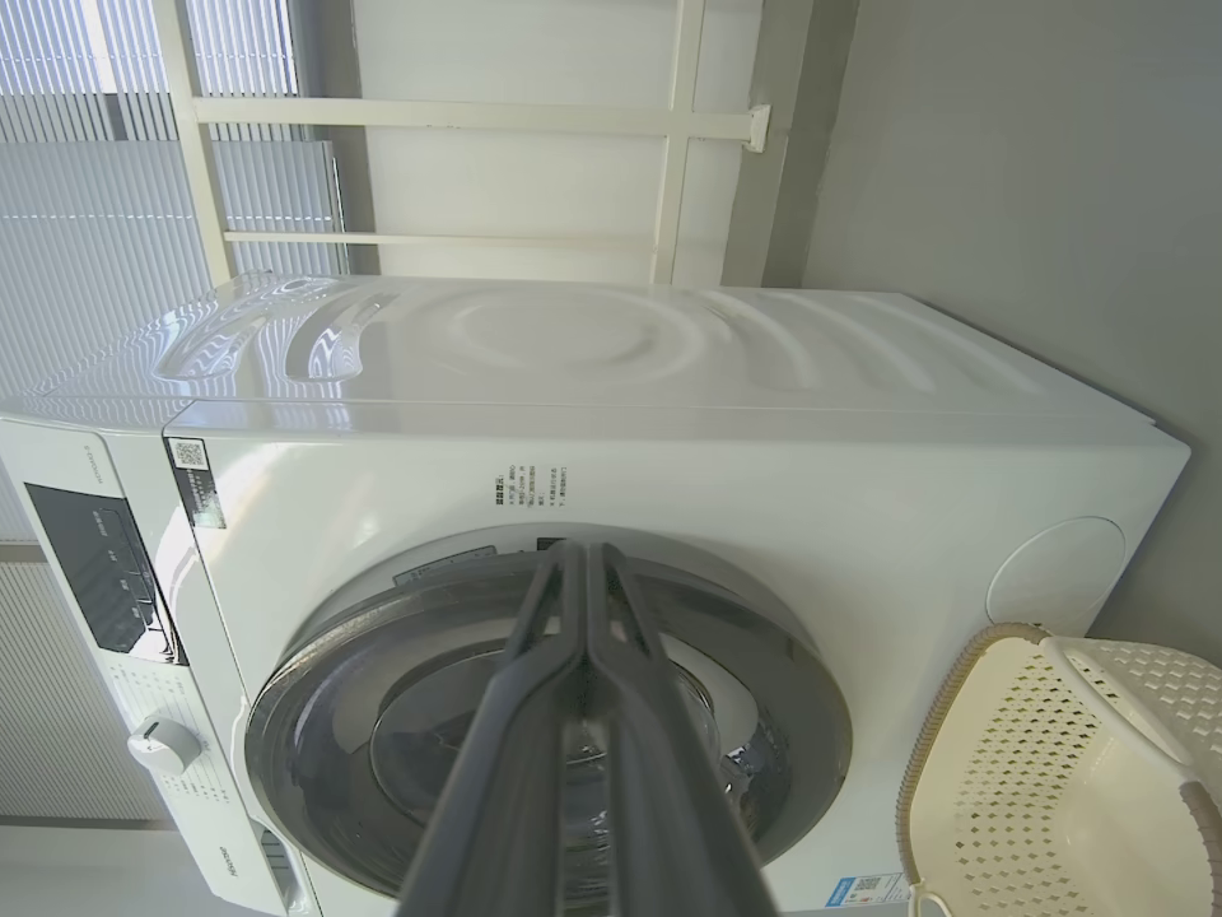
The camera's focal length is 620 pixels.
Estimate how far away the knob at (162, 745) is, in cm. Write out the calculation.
Real span ≈ 4.9 cm
Edges: (141, 724), (185, 768)
Span in the image = √((185 − 141)² + (768 − 724)²) = 62 px
Distance = focal length × real span ÷ span in the image = 620 × 4.9 ÷ 62 = 49.0 cm
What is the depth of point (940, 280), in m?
0.74
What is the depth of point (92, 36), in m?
1.01
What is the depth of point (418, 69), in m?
1.03
